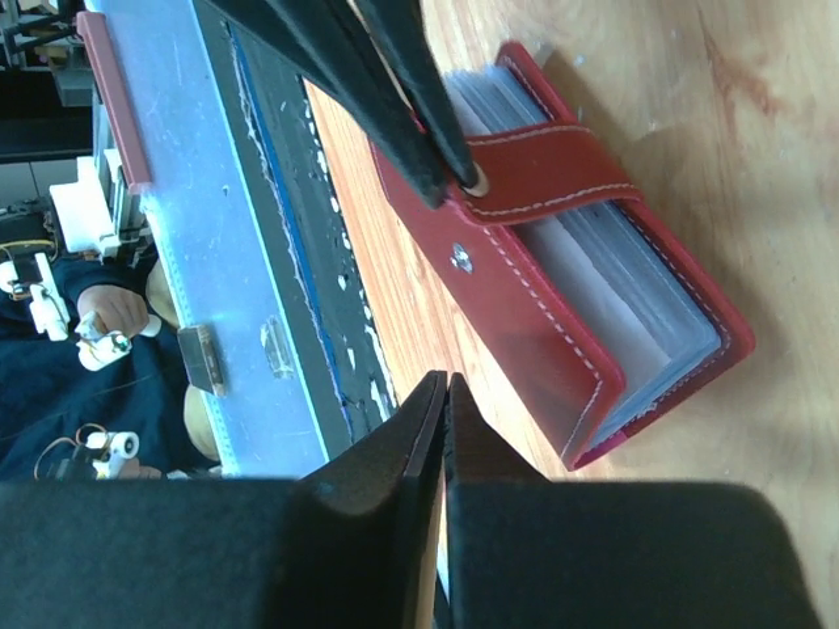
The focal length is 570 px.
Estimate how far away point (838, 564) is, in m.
0.13
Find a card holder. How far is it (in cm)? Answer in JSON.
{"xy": [511, 241], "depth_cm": 11.1}
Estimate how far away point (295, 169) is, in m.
0.32
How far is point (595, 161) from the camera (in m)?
0.13
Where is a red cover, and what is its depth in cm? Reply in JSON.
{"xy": [551, 169], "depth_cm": 11.8}
